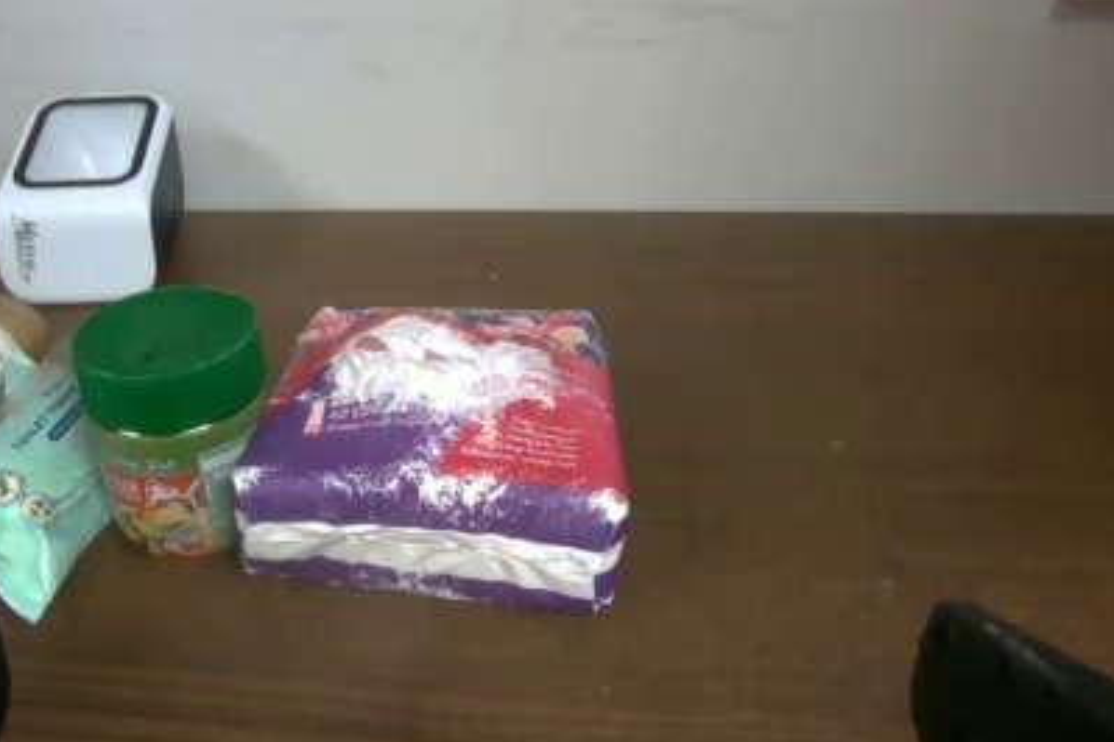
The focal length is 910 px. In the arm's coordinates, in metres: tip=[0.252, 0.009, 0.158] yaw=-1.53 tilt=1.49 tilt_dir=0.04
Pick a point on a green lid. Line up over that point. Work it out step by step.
Green lid: pixel (168, 355)
Going straight down, the gripper lands: below the picture
Offset right in the picture ≈ -0.099 m
Offset up in the picture ≈ 0.198 m
Picture right, in the arm's axes = (cos(yaw), sin(yaw)) = (cos(-1.53), sin(-1.53)) = (0.041, -0.999)
Picture up, in the arm's axes = (-sin(yaw), cos(yaw)) = (0.999, 0.041)
Move = offset right · picture right + offset up · picture up = -0.099 · (0.041, -0.999) + 0.198 · (0.999, 0.041) = (0.194, 0.107) m
New position = tip + move = (0.252, 0.009) + (0.194, 0.107) = (0.446, 0.116) m
Length of the move = √(0.194² + 0.107²) = 0.222 m
Lined up before moving (within 0.02 m)? 0.222 ≥ 0.02, so no
